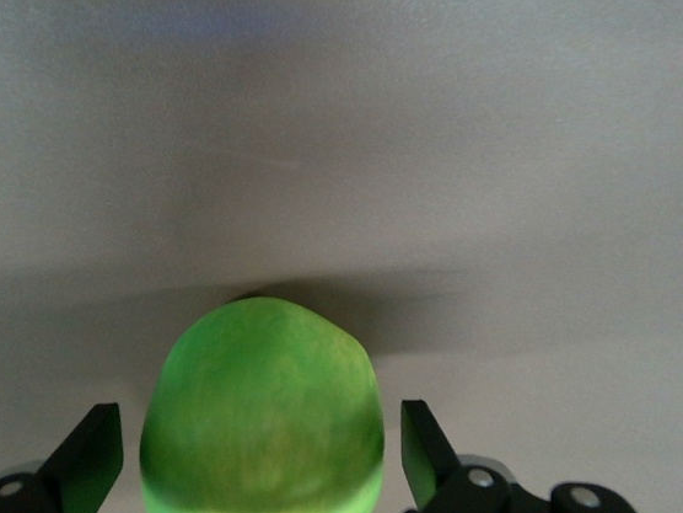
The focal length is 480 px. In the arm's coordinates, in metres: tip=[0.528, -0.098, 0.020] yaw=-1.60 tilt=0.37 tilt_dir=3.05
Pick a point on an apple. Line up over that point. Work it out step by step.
Apple: at (263, 426)
Where the gripper would land: (265, 360)
Gap right in the picture ~ 0.004 m
Gap up in the picture ~ 0.028 m (as if seen from straight overhead; perspective puts the point's pixel below the landing spot)
Picture right, in the arm's axes = (cos(yaw), sin(yaw)) = (cos(-1.60), sin(-1.60)) = (-0.029, -1.000)
Picture up, in the arm's axes = (-sin(yaw), cos(yaw)) = (1.000, -0.029)
Move = gap right * picture right + gap up * picture up = 0.004 * (-0.029, -1.000) + 0.028 * (1.000, -0.029) = (0.028, -0.005) m
Target = tip + move = (0.528, -0.098) + (0.028, -0.005) = (0.556, -0.103) m
Length of the move = sqrt(0.028**2 + (-0.005)**2) = 0.028 m
Lined up before the move (within 0.02 m)? 0.028 >= 0.02, so no
